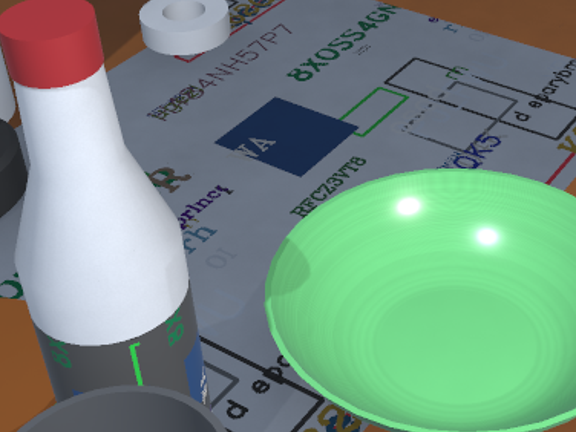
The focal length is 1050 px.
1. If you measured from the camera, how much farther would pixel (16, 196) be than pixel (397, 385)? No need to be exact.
By about 13 centimeters.
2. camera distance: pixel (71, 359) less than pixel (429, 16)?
yes
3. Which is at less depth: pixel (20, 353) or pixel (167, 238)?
Pixel (167, 238) is in front.
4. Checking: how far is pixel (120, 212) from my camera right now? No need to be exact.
37 centimeters or so.
